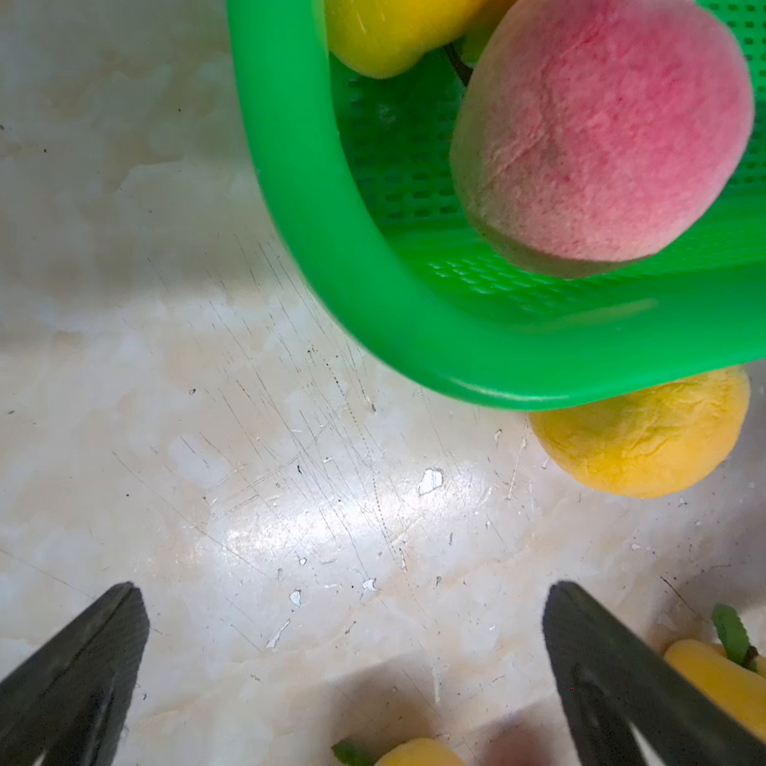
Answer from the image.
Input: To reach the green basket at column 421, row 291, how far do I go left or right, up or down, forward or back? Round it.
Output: 2cm to the right, 6cm up, 2cm forward
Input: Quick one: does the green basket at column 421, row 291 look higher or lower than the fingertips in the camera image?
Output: higher
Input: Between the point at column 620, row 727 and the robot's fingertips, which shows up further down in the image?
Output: the point at column 620, row 727
